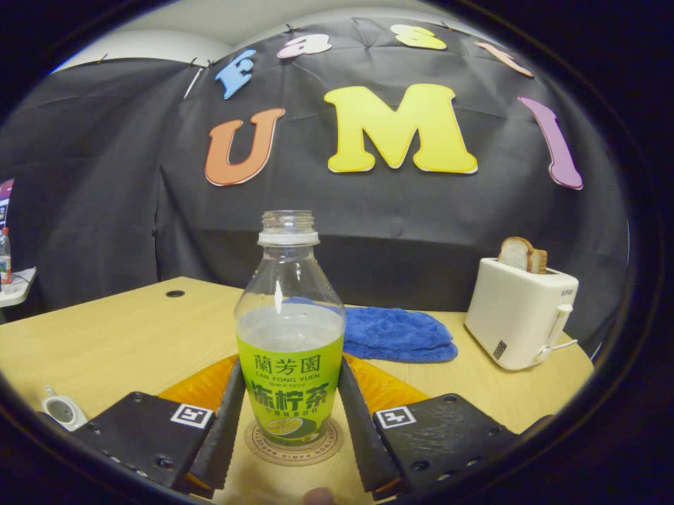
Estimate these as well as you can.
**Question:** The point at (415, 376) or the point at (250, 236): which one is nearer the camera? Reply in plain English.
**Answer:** I'd say the point at (415, 376).

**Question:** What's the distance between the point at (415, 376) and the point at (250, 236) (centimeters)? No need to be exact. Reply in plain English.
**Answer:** Around 55 cm, point to point.

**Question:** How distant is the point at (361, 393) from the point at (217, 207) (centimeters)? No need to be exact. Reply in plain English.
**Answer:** 71 cm

